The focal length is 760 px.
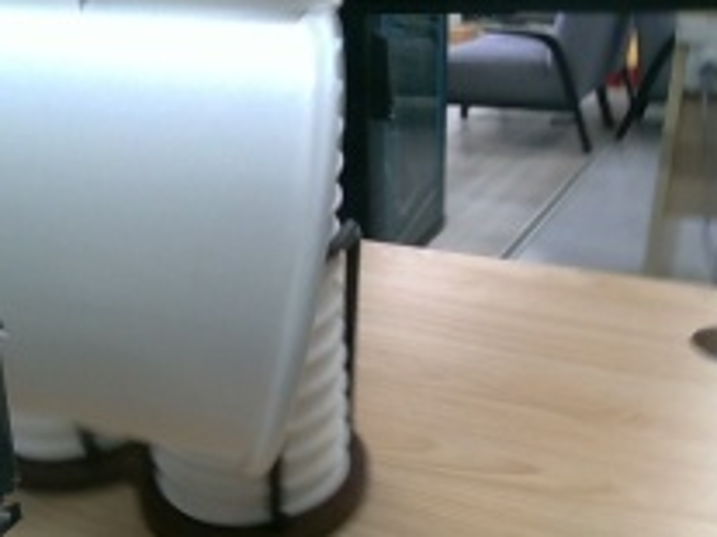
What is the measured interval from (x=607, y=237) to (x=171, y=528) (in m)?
2.319

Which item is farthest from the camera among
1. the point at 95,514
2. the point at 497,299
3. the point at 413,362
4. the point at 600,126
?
the point at 600,126

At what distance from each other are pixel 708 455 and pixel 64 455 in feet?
1.000

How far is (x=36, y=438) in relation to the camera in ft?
1.126

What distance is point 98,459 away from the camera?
34.5cm

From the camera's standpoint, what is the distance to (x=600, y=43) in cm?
352.2

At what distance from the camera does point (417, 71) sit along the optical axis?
1944 mm

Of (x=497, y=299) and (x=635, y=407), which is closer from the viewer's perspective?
(x=635, y=407)

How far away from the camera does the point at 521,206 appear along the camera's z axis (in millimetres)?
2737

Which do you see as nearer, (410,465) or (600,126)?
(410,465)

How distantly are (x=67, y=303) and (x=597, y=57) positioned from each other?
3738 mm

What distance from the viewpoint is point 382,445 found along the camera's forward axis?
1.229ft

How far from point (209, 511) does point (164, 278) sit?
0.776ft

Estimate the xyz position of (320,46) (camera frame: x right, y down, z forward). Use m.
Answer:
(-0.005, -0.031, 0.105)

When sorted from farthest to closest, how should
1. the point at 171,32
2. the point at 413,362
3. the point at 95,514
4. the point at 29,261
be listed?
the point at 413,362 → the point at 95,514 → the point at 171,32 → the point at 29,261

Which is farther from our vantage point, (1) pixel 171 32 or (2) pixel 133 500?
(2) pixel 133 500

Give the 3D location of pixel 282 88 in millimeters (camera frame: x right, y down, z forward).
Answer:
(-10, -23, 95)

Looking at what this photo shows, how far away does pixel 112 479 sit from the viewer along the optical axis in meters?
0.347

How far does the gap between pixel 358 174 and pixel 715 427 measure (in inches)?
53.93

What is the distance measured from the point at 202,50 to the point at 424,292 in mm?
445

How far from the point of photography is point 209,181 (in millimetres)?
91

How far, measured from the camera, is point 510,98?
343.1cm

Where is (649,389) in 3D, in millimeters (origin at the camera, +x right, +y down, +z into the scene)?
(158, 67, 418)
